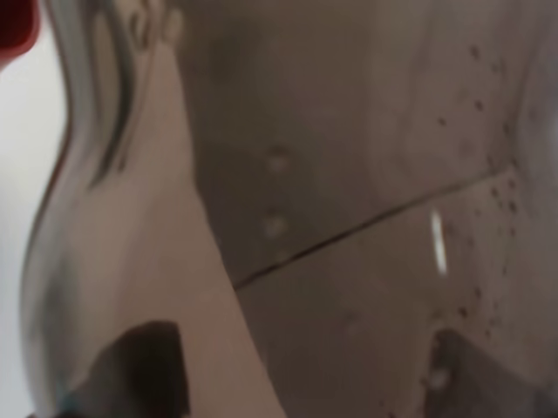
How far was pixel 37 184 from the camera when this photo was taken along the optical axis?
302 mm

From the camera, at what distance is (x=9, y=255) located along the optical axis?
275 millimetres

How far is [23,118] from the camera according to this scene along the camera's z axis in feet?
1.013

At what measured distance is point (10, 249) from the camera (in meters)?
0.277

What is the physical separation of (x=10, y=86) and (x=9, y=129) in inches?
1.10

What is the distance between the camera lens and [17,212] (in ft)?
0.941

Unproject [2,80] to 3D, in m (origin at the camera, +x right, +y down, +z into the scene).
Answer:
(-0.158, -0.074, 0.305)

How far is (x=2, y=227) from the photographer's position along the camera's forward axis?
27.7cm

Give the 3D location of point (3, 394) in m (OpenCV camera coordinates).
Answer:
(-0.128, 0.085, 0.247)

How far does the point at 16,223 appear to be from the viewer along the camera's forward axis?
28.4 centimetres

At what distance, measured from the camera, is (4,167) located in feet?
0.952

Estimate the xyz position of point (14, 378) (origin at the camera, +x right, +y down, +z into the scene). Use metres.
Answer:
(-0.126, 0.080, 0.254)

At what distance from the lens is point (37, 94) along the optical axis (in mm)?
322
